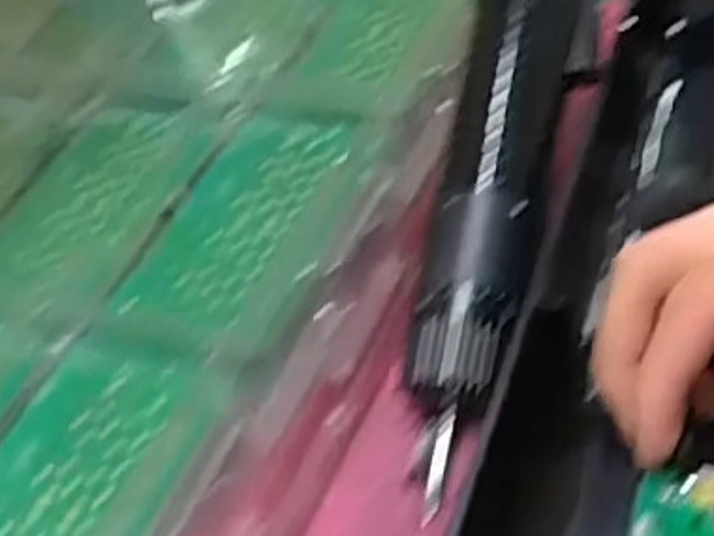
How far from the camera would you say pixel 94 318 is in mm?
339

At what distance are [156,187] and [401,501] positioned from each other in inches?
6.04

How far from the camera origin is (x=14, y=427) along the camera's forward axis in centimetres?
31.8

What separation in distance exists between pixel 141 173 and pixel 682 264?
206 mm

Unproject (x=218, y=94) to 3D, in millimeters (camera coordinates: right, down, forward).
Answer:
(-55, -69, 423)

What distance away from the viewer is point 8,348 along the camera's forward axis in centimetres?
34.2

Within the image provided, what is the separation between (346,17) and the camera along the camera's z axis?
45.4cm

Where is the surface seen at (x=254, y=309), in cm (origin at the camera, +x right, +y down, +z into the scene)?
(-3.2, 1.3, 33.3)

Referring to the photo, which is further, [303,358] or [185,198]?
[185,198]

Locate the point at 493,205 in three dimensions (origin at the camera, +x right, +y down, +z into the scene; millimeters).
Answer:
(42, -19, 325)

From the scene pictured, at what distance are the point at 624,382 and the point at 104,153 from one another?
0.224 meters

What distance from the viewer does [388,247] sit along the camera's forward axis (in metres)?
0.340

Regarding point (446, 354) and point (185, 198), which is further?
point (185, 198)

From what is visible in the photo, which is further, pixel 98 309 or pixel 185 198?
pixel 185 198

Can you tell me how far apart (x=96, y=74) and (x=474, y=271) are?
0.654ft

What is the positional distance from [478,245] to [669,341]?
7.7 cm

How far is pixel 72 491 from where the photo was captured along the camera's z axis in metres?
0.296

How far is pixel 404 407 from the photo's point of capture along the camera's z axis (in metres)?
0.322

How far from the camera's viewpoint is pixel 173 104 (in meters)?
0.425

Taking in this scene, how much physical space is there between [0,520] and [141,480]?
0.040m

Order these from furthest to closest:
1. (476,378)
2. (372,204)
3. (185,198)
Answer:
1. (185,198)
2. (372,204)
3. (476,378)

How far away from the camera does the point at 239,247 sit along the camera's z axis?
0.354 meters

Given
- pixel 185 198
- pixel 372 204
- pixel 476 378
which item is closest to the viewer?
pixel 476 378
